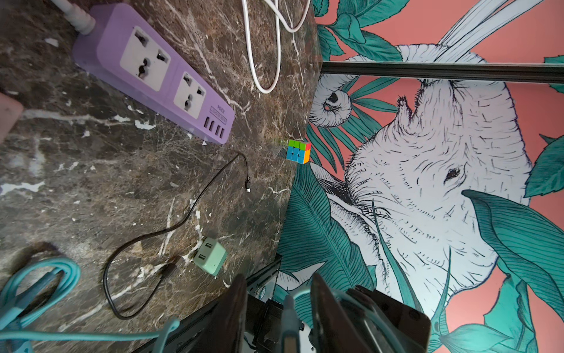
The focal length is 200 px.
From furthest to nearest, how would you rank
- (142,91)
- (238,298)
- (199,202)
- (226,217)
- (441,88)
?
1. (441,88)
2. (226,217)
3. (199,202)
4. (142,91)
5. (238,298)

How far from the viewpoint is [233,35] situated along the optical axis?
11.48 inches

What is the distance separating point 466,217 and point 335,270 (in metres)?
0.421

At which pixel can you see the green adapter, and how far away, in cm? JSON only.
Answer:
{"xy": [210, 255], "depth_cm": 30.6}

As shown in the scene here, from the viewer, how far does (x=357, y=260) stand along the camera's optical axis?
0.667m

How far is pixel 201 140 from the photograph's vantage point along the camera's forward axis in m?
0.275

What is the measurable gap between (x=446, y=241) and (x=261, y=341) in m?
0.587

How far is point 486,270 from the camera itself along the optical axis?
54.4 cm

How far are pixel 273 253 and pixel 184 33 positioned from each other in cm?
59.9

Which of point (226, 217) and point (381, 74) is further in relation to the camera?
point (381, 74)

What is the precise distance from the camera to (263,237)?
21.73 inches

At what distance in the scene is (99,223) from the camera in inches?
7.11

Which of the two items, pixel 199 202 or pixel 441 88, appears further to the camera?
pixel 441 88

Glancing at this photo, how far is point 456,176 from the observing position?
0.610 m

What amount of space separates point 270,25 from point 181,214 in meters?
0.352

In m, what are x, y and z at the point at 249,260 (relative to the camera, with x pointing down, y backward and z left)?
(0.210, -0.499, 0.070)

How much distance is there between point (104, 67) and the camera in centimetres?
13.8

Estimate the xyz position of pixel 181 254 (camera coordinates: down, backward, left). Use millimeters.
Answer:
(112, -283, 137)
